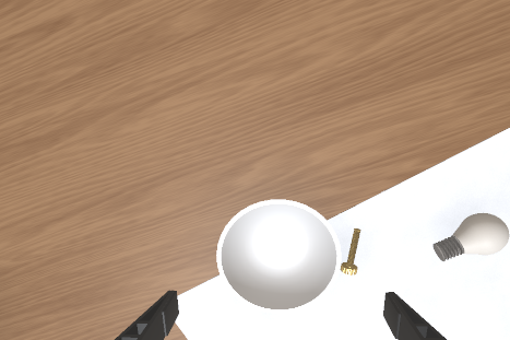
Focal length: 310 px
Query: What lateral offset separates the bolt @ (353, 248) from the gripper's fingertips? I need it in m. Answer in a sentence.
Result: The sideways correction needed to align the end effector with the bolt @ (353, 248) is 0.053 m to the right.
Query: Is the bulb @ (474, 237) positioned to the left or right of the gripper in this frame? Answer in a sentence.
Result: Relative to my fingers, the bulb @ (474, 237) is on my right.
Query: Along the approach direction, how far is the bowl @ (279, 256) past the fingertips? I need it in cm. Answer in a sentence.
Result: Along the tool axis, the bowl @ (279, 256) sits beyond the tool tip by 6.9 cm.
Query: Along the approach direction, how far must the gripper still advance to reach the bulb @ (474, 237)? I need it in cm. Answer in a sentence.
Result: Along the tool axis, the bulb @ (474, 237) sits beyond the tool tip by 4.9 cm.
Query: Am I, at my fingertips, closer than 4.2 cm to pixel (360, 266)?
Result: no
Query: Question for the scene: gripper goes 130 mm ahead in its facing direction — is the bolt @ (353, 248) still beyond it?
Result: no
